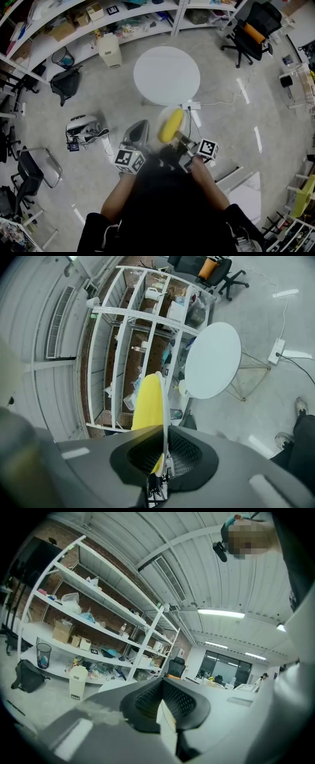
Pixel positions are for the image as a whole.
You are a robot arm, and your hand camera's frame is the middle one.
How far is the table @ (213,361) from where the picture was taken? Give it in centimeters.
around 39.4 cm
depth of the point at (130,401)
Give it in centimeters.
around 145.6 cm
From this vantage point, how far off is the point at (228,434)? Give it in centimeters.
around 68.2 cm
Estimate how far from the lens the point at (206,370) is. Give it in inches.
around 17.5 in
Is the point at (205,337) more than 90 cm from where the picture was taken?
no
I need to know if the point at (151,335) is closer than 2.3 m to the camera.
yes
